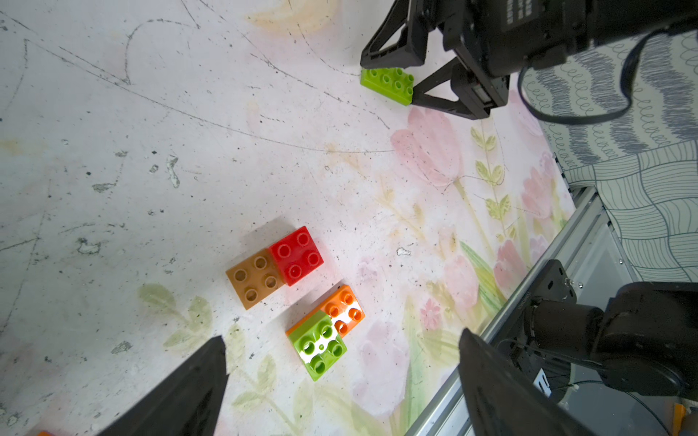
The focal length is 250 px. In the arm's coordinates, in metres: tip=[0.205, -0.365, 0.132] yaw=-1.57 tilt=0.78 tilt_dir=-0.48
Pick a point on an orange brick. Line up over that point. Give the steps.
Orange brick: pixel (255, 279)
Going straight down, the gripper lands at: (283, 306)
Gap right in the picture ≈ -0.024 m
Gap up in the picture ≈ 0.022 m
Picture right, in the arm's axes = (cos(yaw), sin(yaw)) = (cos(-1.57), sin(-1.57)) = (0.001, -1.000)
Picture up, in the arm's axes = (-sin(yaw), cos(yaw)) = (1.000, 0.001)
Move = gap right · picture right + gap up · picture up = -0.024 · (0.001, -1.000) + 0.022 · (1.000, 0.001) = (0.022, 0.024) m
Target = tip + move = (0.205, -0.365) + (0.022, 0.024) = (0.227, -0.341) m
Length of the move = √(0.022² + 0.024²) = 0.033 m
Lined up to begin with (within 0.02 m)? 0.033 ≥ 0.02, so no
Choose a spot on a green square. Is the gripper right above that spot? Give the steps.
Green square: pixel (316, 339)
Going straight down, the gripper lands at: (283, 306)
Gap right in the picture ≈ 0.020 m
Gap up in the picture ≈ -0.020 m
Picture right, in the arm's axes = (cos(yaw), sin(yaw)) = (cos(-1.57), sin(-1.57)) = (0.001, -1.000)
Picture up, in the arm's axes = (-sin(yaw), cos(yaw)) = (1.000, 0.001)
Move = gap right · picture right + gap up · picture up = 0.020 · (0.001, -1.000) + (-0.020) · (1.000, 0.001) = (-0.020, -0.020) m
Target = tip + move = (0.205, -0.365) + (-0.020, -0.020) = (0.185, -0.385) m
Length of the move = √((-0.020)² + (-0.020)²) = 0.028 m
Lined up (within 0.02 m)? 0.028 ≥ 0.02, so no
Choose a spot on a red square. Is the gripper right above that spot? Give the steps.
Red square: pixel (296, 256)
Going straight down, the gripper lands at: (283, 306)
Gap right in the picture ≈ 0.003 m
Gap up in the picture ≈ 0.037 m
Picture right, in the arm's axes = (cos(yaw), sin(yaw)) = (cos(-1.57), sin(-1.57)) = (0.001, -1.000)
Picture up, in the arm's axes = (-sin(yaw), cos(yaw)) = (1.000, 0.001)
Move = gap right · picture right + gap up · picture up = 0.003 · (0.001, -1.000) + 0.037 · (1.000, 0.001) = (0.037, -0.003) m
Target = tip + move = (0.205, -0.365) + (0.037, -0.003) = (0.242, -0.368) m
Length of the move = √(0.037² + (-0.003)²) = 0.037 m
Lined up (within 0.02 m)? 0.037 ≥ 0.02, so no
